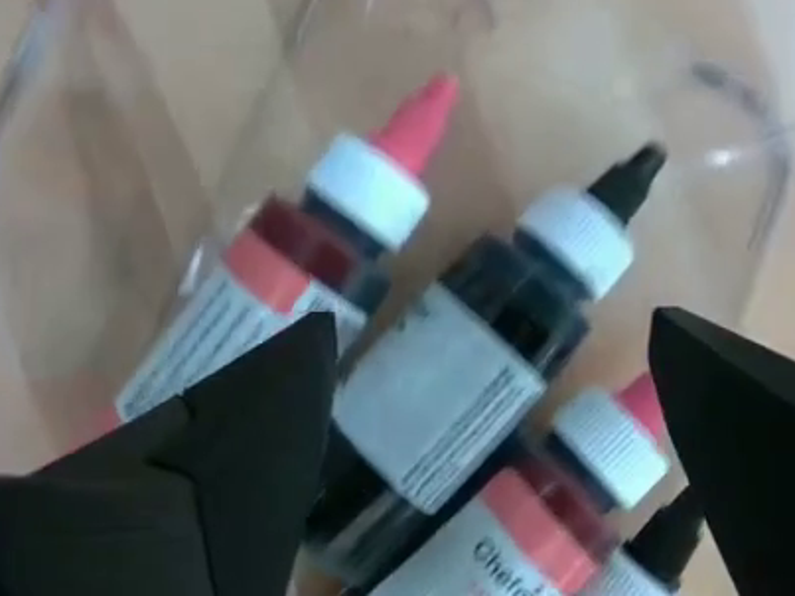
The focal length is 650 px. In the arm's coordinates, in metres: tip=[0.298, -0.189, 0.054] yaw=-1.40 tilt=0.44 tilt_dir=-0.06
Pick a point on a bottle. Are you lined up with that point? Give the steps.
Bottle: at (300, 259)
Going straight down, the gripper lands at: (485, 332)
Error right in the image ≈ -0.038 m
Error up in the image ≈ 0.016 m
Image right, in the arm's axes = (cos(yaw), sin(yaw)) = (cos(-1.40), sin(-1.40)) = (0.170, -0.985)
Image up, in the arm's axes = (-sin(yaw), cos(yaw)) = (0.985, 0.170)
Move = error right * image right + error up * image up = -0.038 * (0.170, -0.985) + 0.016 * (0.985, 0.170) = (0.009, 0.040) m
New position = tip + move = (0.298, -0.189) + (0.009, 0.040) = (0.307, -0.149) m
Length of the move = sqrt(0.009^2 + 0.040^2) = 0.041 m
Lined up (within 0.02 m)? 0.041 >= 0.02, so no
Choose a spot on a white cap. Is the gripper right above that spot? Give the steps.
White cap: at (369, 190)
Going straight down, the gripper lands at: (485, 332)
Error right in the image ≈ -0.024 m
Error up in the image ≈ 0.031 m
Image right, in the arm's axes = (cos(yaw), sin(yaw)) = (cos(-1.40), sin(-1.40)) = (0.170, -0.985)
Image up, in the arm's axes = (-sin(yaw), cos(yaw)) = (0.985, 0.170)
Move = error right * image right + error up * image up = -0.024 * (0.170, -0.985) + 0.031 * (0.985, 0.170) = (0.026, 0.029) m
New position = tip + move = (0.298, -0.189) + (0.026, 0.029) = (0.324, -0.160) m
Length of the move = sqrt(0.026^2 + 0.029^2) = 0.039 m
Lined up (within 0.02 m)? 0.039 >= 0.02, so no
